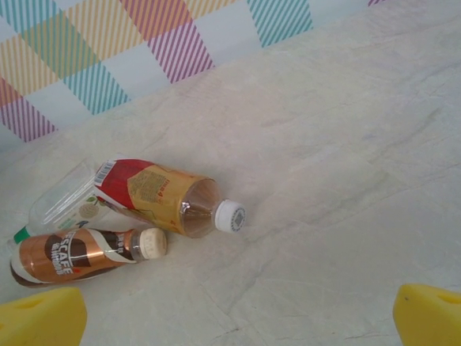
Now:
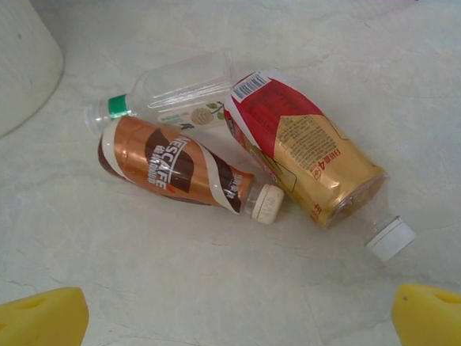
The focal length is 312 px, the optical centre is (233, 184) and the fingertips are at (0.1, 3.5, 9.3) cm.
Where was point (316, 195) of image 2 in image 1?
[167, 214]
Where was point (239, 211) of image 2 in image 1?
[133, 258]
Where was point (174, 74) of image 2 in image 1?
[54, 192]
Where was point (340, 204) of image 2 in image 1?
[181, 211]
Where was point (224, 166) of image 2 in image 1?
[109, 234]
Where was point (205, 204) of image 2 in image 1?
[111, 268]
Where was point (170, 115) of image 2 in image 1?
[63, 222]
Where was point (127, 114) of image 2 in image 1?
[29, 237]
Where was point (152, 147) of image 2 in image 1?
[49, 248]
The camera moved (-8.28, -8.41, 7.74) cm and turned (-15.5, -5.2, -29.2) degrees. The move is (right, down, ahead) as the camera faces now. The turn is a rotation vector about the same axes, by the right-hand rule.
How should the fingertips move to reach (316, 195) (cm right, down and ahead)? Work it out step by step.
In image 1: (167, 214)
Lens distortion: small
Without the rotation = (167, 214) rotated by (15.5, 5.2, 29.2) degrees = (209, 103)
Shift in x = 209 - 316 = -107 px
Pixels from centre = 209 - 233 = -24 px
Depth = (focal length * move right - pixels from centre * move ahead) / shift = (312 * (-8.28) - (-24) * 7.74) / (-107) = (-2583.36 - (-185.76)) / (-107) = -2397.6 / (-107) = 22.4 cm
Right of the camera = (x - centre x) * depth / focal length = (316 - 233) * 22.4 / 312 = 6.0 cm
Down from the camera = (y - centre y) * depth / focal length = (195 - 184) * 22.4 / 312 = 0.8 cm
Offset = (right, down, depth) - fingertips = (6.0, 0.8, 22.4) - (0.1, 3.5, 9.3) = (5.9, -2.7, 13.1) cm
Is that point where the fingertips would close? no
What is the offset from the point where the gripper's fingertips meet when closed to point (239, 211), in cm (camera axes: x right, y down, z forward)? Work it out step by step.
In image 1: (133, 258)
Lens distortion: small
Without the rotation = (133, 258) rotated by (15.5, 5.2, 29.2) degrees = (161, 126)
Shift in y = 126 - 211 = -85 px
Pixels from centre = 126 - 184 = -58 px
Depth = (focal length * move down - pixels from centre * move ahead) / shift = (312 * (-8.41) - (-58) * 7.74) / (-85) = (-2623.92 - (-448.92)) / (-85) = -2175 / (-85) = 25.6 cm
Right of the camera = (x - centre x) * depth / focal length = (239 - 233) * 25.6 / 312 = 0.5 cm
Down from the camera = (y - centre y) * depth / focal length = (211 - 184) * 25.6 / 312 = 2.2 cm
Offset = (right, down, depth) - fingertips = (0.5, 2.2, 25.6) - (0.1, 3.5, 9.3) = (0.4, -1.3, 16.3) cm
Is that point where the fingertips would close? no
